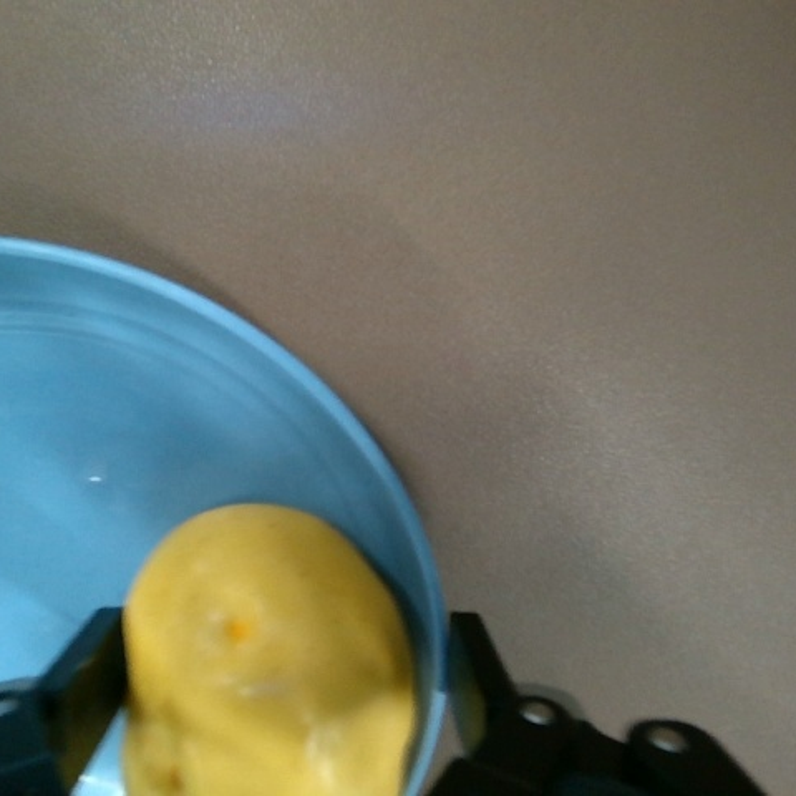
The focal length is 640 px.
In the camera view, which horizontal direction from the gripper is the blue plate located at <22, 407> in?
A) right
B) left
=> B)
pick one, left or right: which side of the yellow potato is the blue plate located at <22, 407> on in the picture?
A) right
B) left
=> B)
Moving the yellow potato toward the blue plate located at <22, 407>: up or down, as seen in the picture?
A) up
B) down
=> A)
